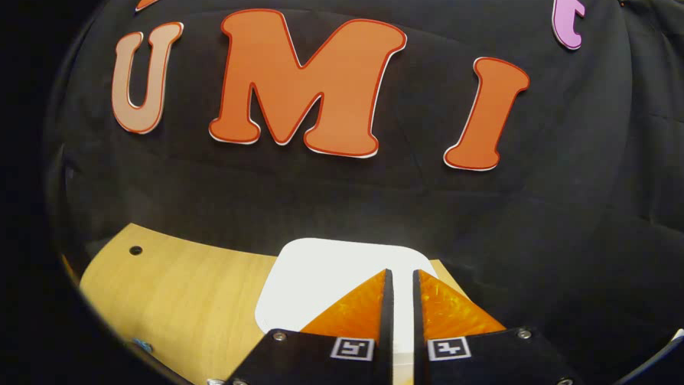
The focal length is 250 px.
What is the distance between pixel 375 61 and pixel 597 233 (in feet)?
2.49

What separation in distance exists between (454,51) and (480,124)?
0.669 ft

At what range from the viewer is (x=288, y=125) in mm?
480

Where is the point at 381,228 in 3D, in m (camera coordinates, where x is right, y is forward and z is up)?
(0.105, 0.663, -0.113)

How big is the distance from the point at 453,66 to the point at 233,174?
56.7 centimetres

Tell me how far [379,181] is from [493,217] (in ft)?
1.34

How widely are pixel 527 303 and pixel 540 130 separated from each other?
639 millimetres

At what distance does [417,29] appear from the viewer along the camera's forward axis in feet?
1.16

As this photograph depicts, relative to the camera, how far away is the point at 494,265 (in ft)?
2.23

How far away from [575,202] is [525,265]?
28.1 cm

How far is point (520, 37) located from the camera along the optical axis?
13.19 inches

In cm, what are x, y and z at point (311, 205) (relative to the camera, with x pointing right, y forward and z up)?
(-7.8, 60.7, -3.7)

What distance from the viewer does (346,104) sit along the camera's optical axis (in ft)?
1.49

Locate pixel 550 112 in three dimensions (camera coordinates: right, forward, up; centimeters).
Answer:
(54.5, 44.5, 23.3)

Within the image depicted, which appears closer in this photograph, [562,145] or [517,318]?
[562,145]

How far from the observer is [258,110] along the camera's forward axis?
46.2 cm

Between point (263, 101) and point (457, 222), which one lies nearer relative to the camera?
point (263, 101)

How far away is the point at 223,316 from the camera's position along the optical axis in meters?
0.41

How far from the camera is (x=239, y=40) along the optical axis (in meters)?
0.37

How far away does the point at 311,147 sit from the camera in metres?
0.51
